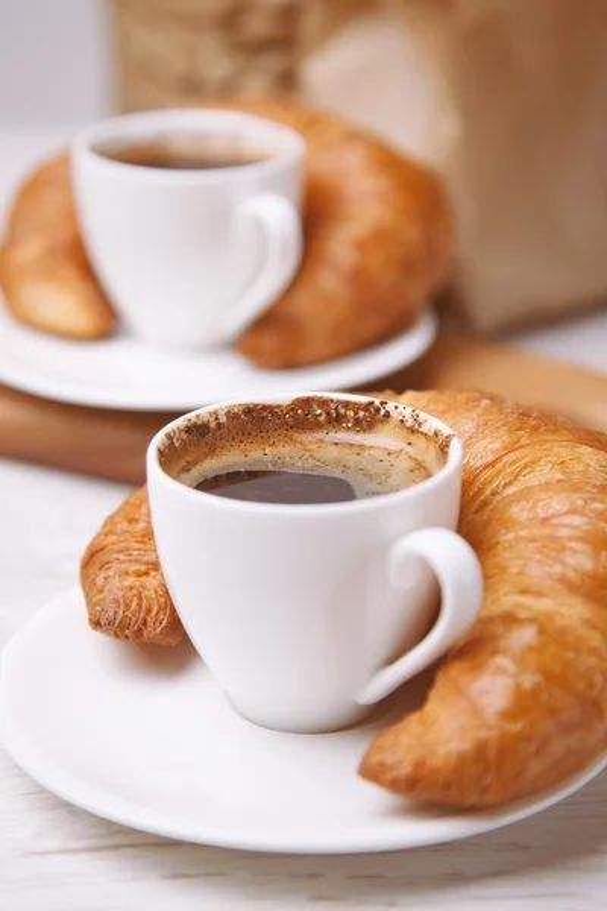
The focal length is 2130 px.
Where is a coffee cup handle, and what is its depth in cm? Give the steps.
Pixel: (451, 608)
Edge pixels: (375, 702), (454, 532)
Apparent size = √((454 - 375)² + (702 - 532)²) = 187 px
Physical size ≈ 4.3 cm
Depth = focal length · physical size / apparent size = 2130 · 4.3 / 187 = 49.0 cm
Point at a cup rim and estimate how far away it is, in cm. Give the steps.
Pixel: (304, 507)
Edge pixels: (146, 462), (462, 459)
Apparent size = √((462 - 146)² + (462 - 459)²) = 316 px
Physical size ≈ 7.5 cm
Depth = focal length · physical size / apparent size = 2130 · 7.5 / 316 = 50.6 cm
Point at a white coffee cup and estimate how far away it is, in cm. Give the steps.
Pixel: (314, 582)
Edge pixels: (163, 567), (478, 600)
Apparent size = √((478 - 163)² + (600 - 567)²) = 317 px
Physical size ≈ 7.6 cm
Depth = focal length · physical size / apparent size = 2130 · 7.6 / 317 = 51.1 cm
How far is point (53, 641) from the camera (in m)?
0.564
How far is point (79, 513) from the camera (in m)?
0.709
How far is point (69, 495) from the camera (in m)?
0.725
